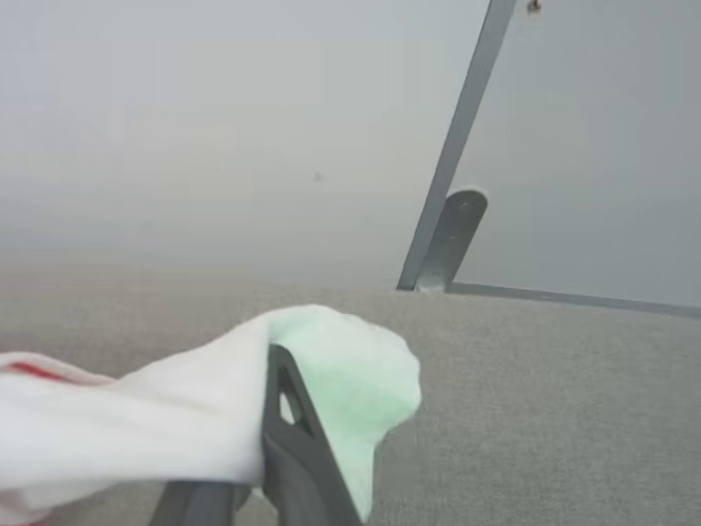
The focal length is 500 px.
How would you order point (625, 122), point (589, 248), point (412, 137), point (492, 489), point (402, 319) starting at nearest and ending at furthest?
1. point (492, 489)
2. point (402, 319)
3. point (412, 137)
4. point (625, 122)
5. point (589, 248)

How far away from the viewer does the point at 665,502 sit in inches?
10.53

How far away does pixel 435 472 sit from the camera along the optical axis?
0.254 meters

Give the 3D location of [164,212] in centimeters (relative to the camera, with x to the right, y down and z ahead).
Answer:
(-17.9, -4.9, 46.2)

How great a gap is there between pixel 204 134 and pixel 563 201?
365 mm

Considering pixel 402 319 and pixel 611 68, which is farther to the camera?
pixel 611 68

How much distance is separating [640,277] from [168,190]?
21.11 inches

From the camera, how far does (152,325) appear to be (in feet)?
0.936

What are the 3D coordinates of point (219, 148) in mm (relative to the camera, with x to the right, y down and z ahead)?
(-111, -97, 413)

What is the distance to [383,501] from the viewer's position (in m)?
0.239

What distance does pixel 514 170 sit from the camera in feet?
1.716

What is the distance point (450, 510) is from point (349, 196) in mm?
283

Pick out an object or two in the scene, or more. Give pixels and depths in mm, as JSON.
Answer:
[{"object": "bracket", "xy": [450, 235], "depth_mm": 584}]

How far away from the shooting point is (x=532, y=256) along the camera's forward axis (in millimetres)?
614

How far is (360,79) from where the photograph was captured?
37.6cm

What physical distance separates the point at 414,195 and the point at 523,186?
0.137 m

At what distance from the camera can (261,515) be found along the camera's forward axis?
0.223 meters

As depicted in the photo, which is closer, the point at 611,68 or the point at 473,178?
the point at 611,68
